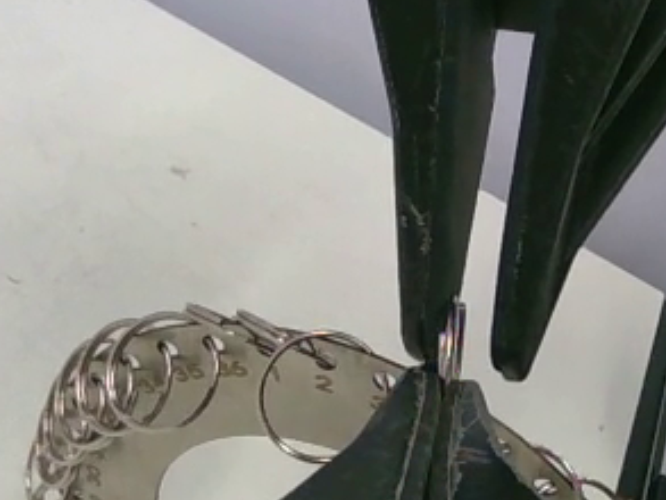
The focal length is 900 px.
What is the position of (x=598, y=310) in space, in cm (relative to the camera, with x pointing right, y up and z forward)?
(18.6, -4.2, 60.8)

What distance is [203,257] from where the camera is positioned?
50.9 cm

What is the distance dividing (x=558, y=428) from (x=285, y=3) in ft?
1.403

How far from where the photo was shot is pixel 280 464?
1.344ft

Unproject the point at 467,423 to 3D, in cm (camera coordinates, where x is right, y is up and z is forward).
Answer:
(1.8, -2.3, 11.5)

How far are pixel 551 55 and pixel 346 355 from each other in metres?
0.064

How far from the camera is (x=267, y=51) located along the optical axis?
2.531 feet

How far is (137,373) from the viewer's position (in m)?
0.178

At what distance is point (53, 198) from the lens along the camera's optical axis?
20.03 inches

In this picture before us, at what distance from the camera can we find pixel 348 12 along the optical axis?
0.728m

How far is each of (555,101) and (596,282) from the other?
1.744 feet

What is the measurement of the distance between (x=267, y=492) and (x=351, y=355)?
253 millimetres

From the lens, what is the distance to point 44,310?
0.442 metres

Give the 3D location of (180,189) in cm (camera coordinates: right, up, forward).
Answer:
(-8.8, 3.5, 55.3)

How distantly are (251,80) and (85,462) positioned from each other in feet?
1.746

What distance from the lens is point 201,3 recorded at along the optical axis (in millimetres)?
781

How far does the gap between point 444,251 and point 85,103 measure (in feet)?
1.604

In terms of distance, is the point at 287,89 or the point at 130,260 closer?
the point at 130,260

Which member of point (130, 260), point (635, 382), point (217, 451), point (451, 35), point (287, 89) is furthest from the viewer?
point (287, 89)

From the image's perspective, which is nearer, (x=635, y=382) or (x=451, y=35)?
(x=451, y=35)

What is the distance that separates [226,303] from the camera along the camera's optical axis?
485mm

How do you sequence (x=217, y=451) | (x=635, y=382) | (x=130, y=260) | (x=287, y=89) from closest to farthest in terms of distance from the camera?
1. (x=217, y=451)
2. (x=130, y=260)
3. (x=635, y=382)
4. (x=287, y=89)

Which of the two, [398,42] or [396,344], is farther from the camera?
[396,344]
